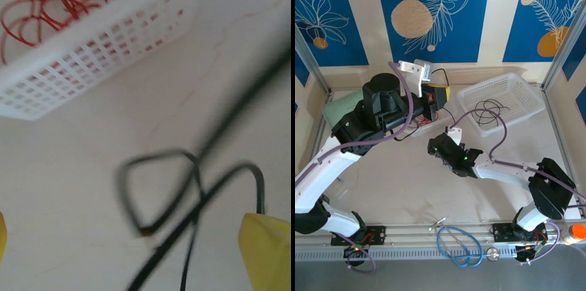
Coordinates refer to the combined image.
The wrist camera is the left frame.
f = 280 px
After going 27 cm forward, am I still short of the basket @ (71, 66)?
no
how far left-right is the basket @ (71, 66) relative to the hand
The left-right offset of the basket @ (71, 66) with respect to the end effector is 39 mm to the left.
